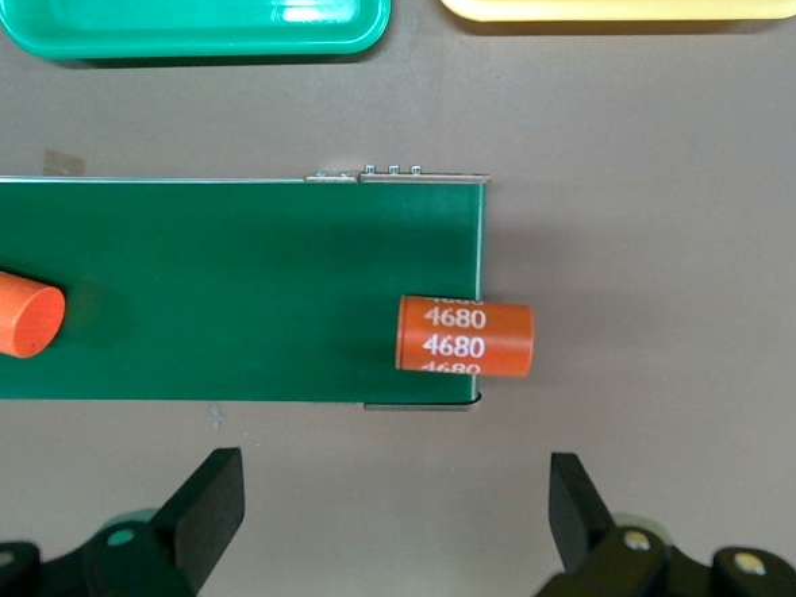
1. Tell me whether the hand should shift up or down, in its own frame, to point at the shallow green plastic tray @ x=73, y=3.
up
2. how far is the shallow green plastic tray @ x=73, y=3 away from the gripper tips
about 390 millimeters
